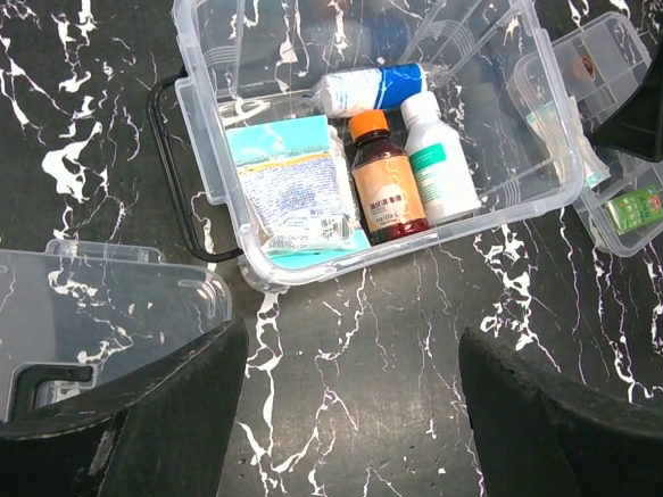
Query: Which is farther from the robot gripper's fingertips: the green packet seen at x=638, y=207, or the orange-capped brown bottle seen at x=384, y=181?
Result: The green packet
Query: Relative to the white bottle seen at x=446, y=184, is the gripper positioned on the left or the right in this image?
Result: Left
